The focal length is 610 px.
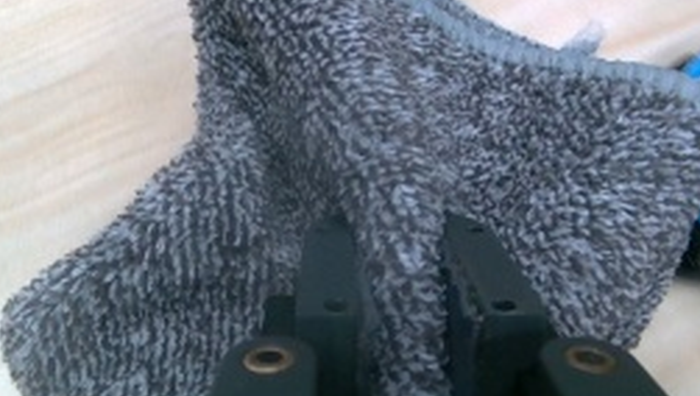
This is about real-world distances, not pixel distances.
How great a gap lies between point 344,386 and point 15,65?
0.148 metres

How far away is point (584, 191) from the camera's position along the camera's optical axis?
10.4 centimetres

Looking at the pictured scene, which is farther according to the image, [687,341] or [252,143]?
[687,341]

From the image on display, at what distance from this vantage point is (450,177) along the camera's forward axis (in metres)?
0.106

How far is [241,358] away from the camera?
2.59 inches

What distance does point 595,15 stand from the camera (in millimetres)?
182

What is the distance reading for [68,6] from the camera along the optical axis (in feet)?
0.582

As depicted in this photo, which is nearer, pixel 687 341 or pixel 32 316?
pixel 32 316

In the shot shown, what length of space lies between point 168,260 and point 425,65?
6.3cm

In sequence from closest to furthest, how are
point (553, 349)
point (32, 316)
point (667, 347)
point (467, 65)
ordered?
point (553, 349) → point (32, 316) → point (467, 65) → point (667, 347)

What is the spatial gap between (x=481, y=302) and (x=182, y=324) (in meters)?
0.047

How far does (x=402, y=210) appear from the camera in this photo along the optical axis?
0.297ft

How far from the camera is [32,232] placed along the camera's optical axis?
0.493ft

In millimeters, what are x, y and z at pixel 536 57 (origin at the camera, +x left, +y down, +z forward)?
(-38, -29, 125)

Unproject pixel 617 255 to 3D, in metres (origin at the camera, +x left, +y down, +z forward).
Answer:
(-0.043, 0.009, 0.098)

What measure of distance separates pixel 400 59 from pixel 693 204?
57mm

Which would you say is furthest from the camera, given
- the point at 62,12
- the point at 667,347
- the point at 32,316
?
the point at 62,12

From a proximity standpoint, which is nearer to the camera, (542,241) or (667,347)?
(542,241)

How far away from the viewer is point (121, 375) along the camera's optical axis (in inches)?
3.72

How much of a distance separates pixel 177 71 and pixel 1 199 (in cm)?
5.7

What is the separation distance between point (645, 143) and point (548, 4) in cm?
8.8

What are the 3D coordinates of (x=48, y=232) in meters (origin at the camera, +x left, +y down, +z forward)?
(0.076, 0.009, 0.150)

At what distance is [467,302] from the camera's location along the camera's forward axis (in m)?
0.076
